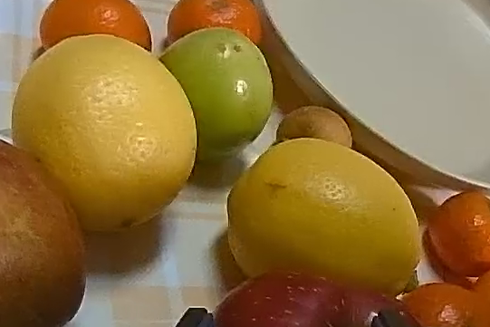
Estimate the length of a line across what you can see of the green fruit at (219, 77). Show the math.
Actual span ≈ 4.2 cm
Endpoints: (201, 30), (245, 145)
Apparent span = √((245 − 201)² + (145 − 30)²) = 123 px
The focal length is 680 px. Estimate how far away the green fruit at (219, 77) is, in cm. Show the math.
Distance = focal length × actual span / apparent span = 680 × 4.2 / 123 = 23.2 cm
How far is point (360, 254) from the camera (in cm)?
20.1
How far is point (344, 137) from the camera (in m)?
0.26
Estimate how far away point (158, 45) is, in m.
0.27
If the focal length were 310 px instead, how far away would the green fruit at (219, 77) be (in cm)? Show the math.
Distance = focal length × actual span / apparent span = 310 × 4.2 / 123 = 10.6 cm
